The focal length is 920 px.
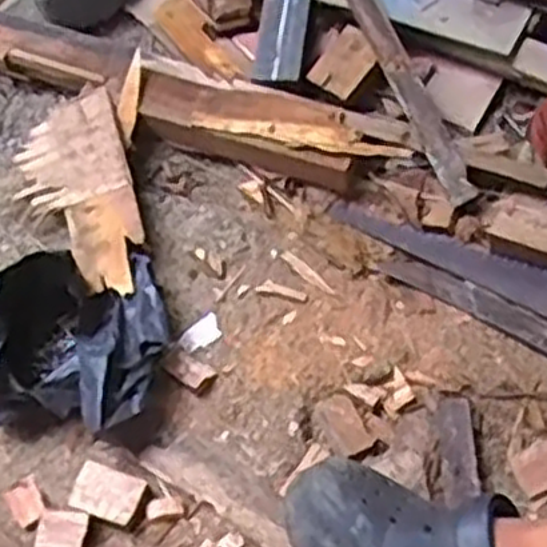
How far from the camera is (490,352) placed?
33.67 inches

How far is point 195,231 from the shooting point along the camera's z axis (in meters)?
0.950

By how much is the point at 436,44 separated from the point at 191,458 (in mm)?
507

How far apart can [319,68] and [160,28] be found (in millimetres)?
193

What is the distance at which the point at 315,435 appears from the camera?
833 millimetres

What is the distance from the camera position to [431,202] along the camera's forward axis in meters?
0.948

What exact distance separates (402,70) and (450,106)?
0.080 meters

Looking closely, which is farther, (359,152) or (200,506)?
(359,152)

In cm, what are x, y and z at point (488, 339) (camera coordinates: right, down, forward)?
(20.4, 6.3, 86.1)

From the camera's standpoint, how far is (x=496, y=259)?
91.0 centimetres

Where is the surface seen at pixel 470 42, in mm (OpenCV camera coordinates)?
(214, -251, 991)

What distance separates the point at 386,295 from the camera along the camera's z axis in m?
0.901

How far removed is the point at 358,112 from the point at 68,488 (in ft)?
1.542

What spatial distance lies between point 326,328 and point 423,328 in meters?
0.093

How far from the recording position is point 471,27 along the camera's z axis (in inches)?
39.21

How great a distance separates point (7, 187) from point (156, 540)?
1.331 feet

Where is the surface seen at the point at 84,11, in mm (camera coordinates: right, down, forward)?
(-213, -298, 1080)

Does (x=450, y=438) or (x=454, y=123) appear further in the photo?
(x=454, y=123)

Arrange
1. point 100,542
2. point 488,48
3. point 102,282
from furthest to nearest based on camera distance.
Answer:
point 488,48 > point 102,282 > point 100,542

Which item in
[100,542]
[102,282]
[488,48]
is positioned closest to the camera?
[100,542]

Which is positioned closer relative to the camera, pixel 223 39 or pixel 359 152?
pixel 359 152

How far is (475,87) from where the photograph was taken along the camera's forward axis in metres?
0.994

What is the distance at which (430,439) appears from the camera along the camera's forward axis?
2.704ft
